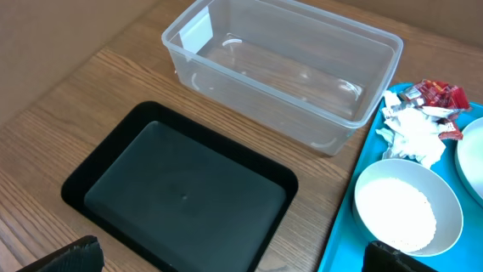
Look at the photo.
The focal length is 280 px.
Should the camera pan right to bring the smooth teal tray at (471, 263) to the centre of the shot?
Yes.
Is the smooth teal tray at (471, 263) more or less of a hazard to an arm working on the left side of the view than to one on the right?
Less.
